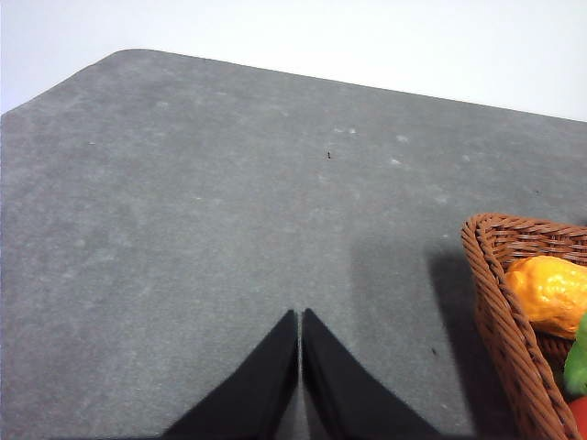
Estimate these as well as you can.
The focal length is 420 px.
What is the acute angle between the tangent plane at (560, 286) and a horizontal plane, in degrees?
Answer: 35°
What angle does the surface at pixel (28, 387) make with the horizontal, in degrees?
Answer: 0°
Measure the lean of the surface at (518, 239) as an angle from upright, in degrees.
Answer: 13°
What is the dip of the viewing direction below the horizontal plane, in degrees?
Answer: 35°
